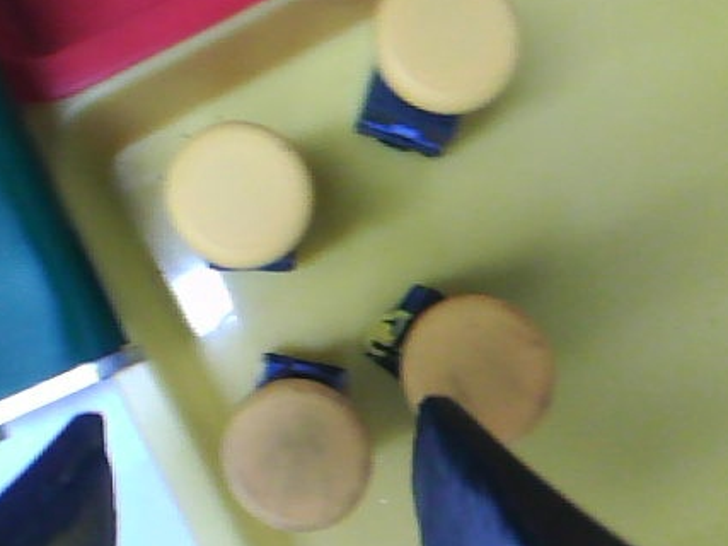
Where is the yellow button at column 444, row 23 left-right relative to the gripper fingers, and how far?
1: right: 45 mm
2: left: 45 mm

1

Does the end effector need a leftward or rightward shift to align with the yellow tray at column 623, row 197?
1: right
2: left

1

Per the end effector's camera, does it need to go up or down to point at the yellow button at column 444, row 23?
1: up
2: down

1

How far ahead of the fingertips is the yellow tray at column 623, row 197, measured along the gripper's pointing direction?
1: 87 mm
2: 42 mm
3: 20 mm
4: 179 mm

4

